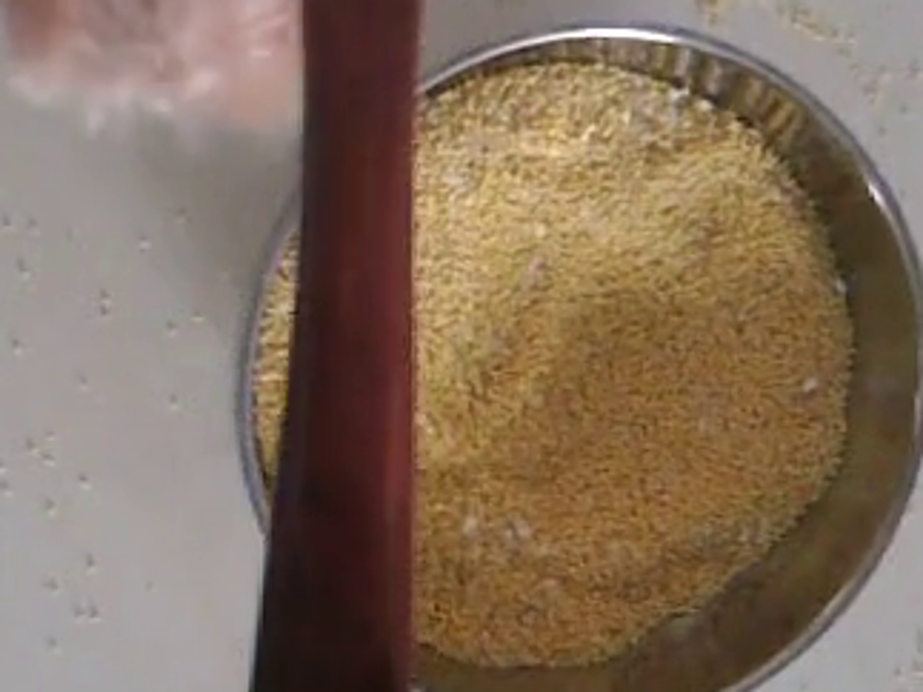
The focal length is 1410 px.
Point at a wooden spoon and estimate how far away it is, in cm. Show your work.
Location: (330, 670)
Edges: (278, 466), (409, 472)
Size in pixels = sqrt((409 - 278)^2 + (472 - 466)^2) = 131 px
True size: about 1.0 cm
Depth = focal length * true size / size in pixels = 1410 * 1.0 / 131 = 10.8 cm
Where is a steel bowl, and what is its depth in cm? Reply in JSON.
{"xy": [718, 650], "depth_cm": 29.2}
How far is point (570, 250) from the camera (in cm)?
29.1
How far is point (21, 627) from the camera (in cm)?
32.2
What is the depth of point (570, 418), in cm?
30.1
